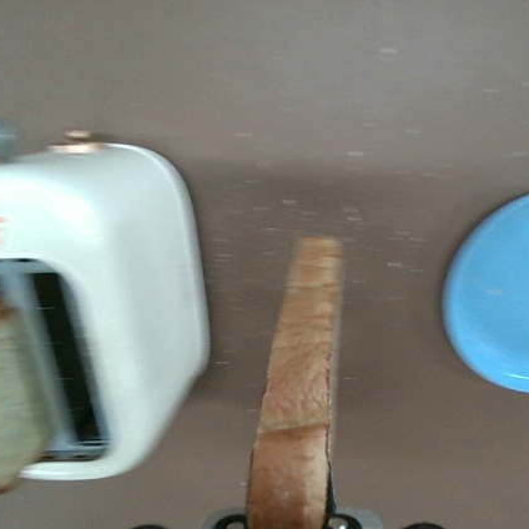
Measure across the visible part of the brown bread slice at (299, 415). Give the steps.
True size ≈ 2.0 cm
Edge pixels: (260, 413), (332, 418)
Size in pixels = √((332 - 260)² + (418 - 413)²) = 72 px
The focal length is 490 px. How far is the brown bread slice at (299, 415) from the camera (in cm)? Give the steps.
Distance from the camera = focal length × true size / size in pixels = 490 × 2.0 / 72 = 13.6 cm
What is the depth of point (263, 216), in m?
0.431
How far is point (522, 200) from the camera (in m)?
0.399
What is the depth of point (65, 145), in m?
0.351
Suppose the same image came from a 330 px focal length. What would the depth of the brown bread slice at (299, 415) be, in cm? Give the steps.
Distance from the camera = focal length × true size / size in pixels = 330 × 2.0 / 72 = 9.2 cm
